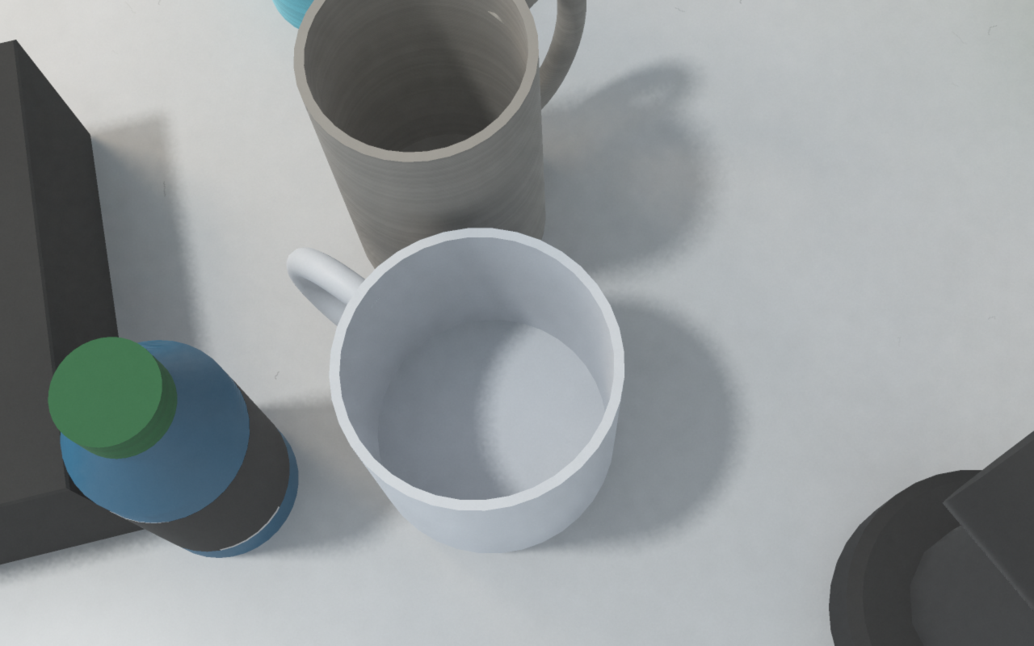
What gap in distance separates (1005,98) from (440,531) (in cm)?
27.2

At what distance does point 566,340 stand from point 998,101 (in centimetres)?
19.3

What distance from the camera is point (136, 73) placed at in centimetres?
48.4

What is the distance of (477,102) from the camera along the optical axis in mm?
438

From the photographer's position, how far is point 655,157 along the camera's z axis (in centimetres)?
46.3

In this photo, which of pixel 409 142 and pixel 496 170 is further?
pixel 409 142

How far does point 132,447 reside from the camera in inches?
12.53

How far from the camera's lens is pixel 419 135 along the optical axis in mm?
461

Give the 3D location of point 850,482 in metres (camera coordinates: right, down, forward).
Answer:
(0.115, 0.055, 0.419)

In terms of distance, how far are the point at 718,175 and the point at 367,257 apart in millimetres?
136

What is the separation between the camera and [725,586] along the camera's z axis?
1.342ft

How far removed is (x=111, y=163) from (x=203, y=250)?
5.4 centimetres

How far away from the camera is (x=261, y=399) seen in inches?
17.21

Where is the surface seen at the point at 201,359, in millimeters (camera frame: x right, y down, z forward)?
(-91, 11, 352)

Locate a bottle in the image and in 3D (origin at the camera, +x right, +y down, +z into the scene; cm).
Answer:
(172, 445), at (-9.4, 3.3, 33.1)

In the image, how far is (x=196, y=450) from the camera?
0.337 meters

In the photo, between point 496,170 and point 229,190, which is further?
point 229,190

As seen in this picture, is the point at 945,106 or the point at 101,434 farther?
the point at 945,106
